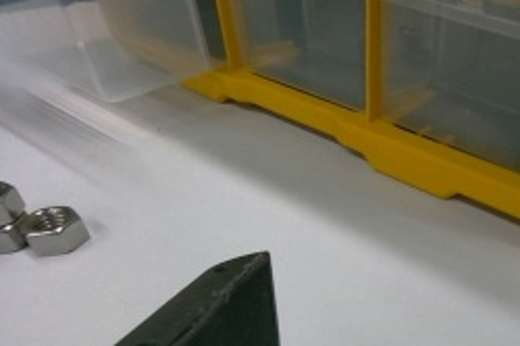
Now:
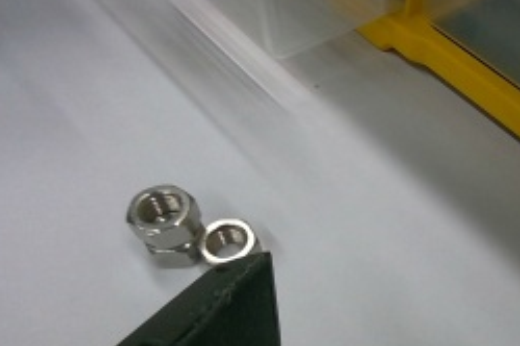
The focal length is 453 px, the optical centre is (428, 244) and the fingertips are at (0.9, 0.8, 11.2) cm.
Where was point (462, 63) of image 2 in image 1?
[276, 91]
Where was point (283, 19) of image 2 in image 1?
[111, 73]
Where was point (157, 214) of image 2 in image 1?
out of view
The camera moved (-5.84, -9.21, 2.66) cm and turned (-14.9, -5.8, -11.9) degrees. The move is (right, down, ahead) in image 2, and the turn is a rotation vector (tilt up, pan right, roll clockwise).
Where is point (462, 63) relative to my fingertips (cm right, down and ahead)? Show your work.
Match in image 1: (276, 91)
Lens distortion: small
Corrected for the turn = (276, 91) rotated by (14.9, 5.8, 11.9) degrees = (359, -78)
Disparity in y = -78 - 63 = -141 px
Pixels from centre = -78 - 244 = -322 px
Depth = (focal length * move down - pixels from centre * move ahead) / disparity = (453 * (-9.21) - (-322) * 2.66) / (-141) = (-4172.13 - (-856.52)) / (-141) = -3315.61 / (-141) = 23.5 cm
Right of the camera = (x - centre x) * depth / focal length = (462 - 428) * 23.5 / 453 = 1.8 cm
Down from the camera = (y - centre y) * depth / focal length = (63 - 244) * 23.5 / 453 = -9.4 cm
From the fingertips = (right, down, depth) - fingertips = (1.8, -9.4, 23.5) - (0.9, 0.8, 11.2) = (0.9, -10.2, 12.3) cm
Would closing now pinch that exact spot? no
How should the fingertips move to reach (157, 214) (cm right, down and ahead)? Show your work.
Match in image 1: out of view, so can't triangulate
Estimated depth ≈ 16.8 cm
Right of the camera = (x - centre x) * depth / focal length = (157 - 428) * 16.8 / 453 = -10.1 cm
Down from the camera = (y - centre y) * depth / focal length = (214 - 244) * 16.8 / 453 = -1.1 cm
From the fingertips = (right, down, depth) - fingertips = (-10.1, -1.1, 16.8) - (0.9, 0.8, 11.2) = (-11.0, -1.9, 5.6) cm
Would closing now pinch that exact spot? no
